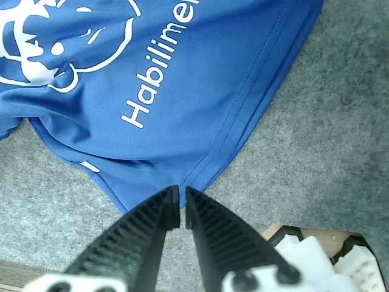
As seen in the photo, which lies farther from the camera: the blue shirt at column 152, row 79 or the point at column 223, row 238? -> the blue shirt at column 152, row 79
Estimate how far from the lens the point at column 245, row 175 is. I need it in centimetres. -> 22.2 cm
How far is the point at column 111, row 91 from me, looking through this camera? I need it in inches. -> 8.5 in
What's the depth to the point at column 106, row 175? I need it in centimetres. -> 23.0 cm
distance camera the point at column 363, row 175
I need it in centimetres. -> 21.2 cm
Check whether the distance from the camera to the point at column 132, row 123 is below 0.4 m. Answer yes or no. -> yes
